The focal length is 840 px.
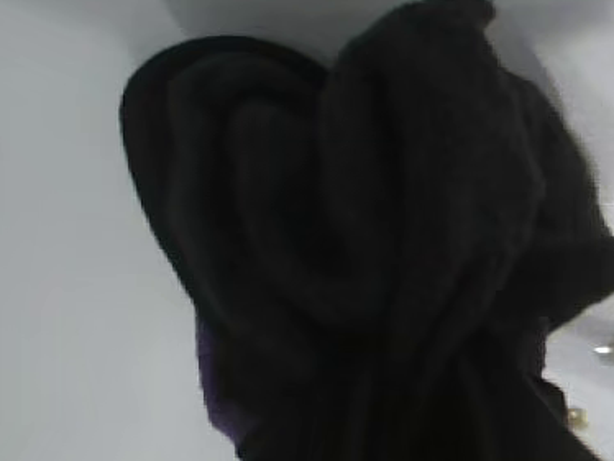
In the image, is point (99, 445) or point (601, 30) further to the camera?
point (99, 445)

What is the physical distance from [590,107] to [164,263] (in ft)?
0.306

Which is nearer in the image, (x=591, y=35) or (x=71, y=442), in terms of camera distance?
(x=591, y=35)

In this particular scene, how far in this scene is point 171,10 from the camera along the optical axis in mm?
155

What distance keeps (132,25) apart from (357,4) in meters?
0.043

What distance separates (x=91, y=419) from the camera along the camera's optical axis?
206mm

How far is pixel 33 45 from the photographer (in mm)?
165

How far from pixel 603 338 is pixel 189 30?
107 mm

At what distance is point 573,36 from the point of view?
14.1 centimetres

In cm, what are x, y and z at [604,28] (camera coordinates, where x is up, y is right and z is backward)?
(3.5, 5.2, -14.0)

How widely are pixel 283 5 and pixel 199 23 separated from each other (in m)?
0.016

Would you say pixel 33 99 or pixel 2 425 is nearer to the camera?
pixel 33 99

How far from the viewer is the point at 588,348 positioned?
180 millimetres

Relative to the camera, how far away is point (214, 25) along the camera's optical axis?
15.5cm

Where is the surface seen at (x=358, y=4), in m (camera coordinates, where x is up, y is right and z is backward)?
(0.040, 0.009, -0.146)

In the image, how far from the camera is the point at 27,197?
0.181 metres

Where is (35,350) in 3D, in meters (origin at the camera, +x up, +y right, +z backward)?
(-0.026, -0.060, -0.199)

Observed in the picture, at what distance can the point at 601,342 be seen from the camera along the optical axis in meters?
0.179

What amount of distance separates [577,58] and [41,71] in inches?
3.98

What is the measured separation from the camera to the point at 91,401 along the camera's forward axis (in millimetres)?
204
